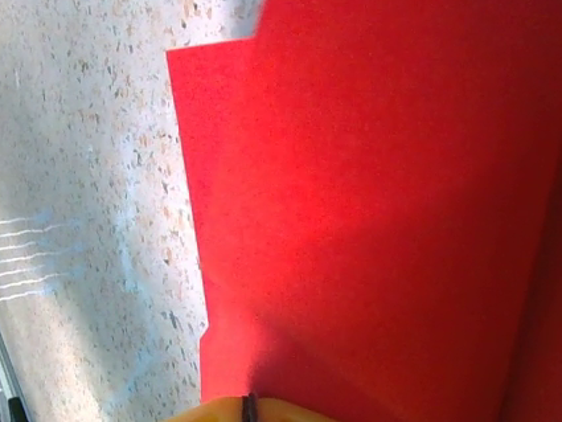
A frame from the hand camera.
Estimate the camera's range to the red paper at <413, 173>.
Approx. 6 cm
What's the depth to pixel <410, 278>?
Approx. 7 cm
Distance of pixel <369, 335> from the lens?
Approx. 7 cm
Tell me the distance from the camera to pixel <431, 420>.
Approx. 7 cm
Can you tell me whether pixel <413, 349> or pixel <64, 390> is closer to the camera?
Pixel <413, 349>
